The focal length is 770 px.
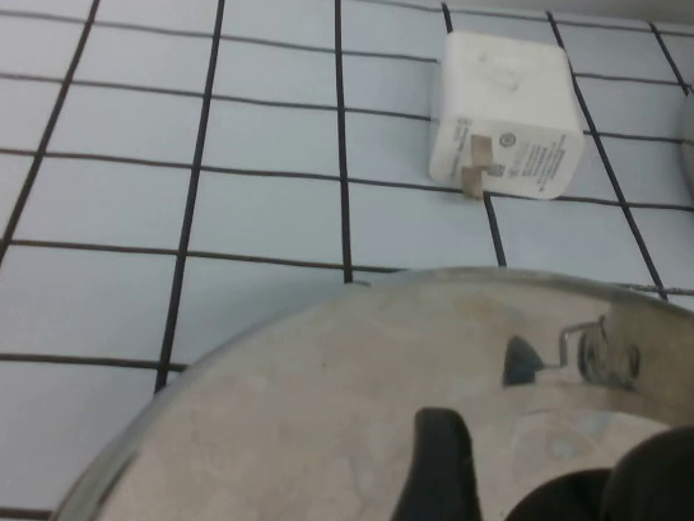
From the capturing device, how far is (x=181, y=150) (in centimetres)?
26.2

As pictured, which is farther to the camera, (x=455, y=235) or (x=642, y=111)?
(x=642, y=111)

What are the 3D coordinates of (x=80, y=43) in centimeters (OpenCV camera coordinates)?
(-10.4, -8.5, 30.5)

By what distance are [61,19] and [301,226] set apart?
0.155 meters

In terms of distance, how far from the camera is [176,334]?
20.0 cm

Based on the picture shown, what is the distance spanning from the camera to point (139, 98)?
0.926 ft

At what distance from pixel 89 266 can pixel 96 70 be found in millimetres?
110

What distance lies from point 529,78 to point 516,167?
38 millimetres

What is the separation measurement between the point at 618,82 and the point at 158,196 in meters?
0.218

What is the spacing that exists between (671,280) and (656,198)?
4.6cm

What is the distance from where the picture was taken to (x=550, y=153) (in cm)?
26.1

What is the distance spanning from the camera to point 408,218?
0.829 ft

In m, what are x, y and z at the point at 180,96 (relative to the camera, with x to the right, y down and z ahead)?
(-0.062, -0.061, 0.288)

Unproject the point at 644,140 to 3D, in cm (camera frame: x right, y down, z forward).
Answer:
(11.9, -4.8, 31.3)

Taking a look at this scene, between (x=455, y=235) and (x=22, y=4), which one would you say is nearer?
(x=455, y=235)

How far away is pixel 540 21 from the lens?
386mm

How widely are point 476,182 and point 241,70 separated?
0.109m

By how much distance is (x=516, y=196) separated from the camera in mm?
274

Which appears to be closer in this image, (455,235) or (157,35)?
(455,235)

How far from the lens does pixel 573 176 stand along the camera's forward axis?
0.940ft

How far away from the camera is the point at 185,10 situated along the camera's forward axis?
1.117ft
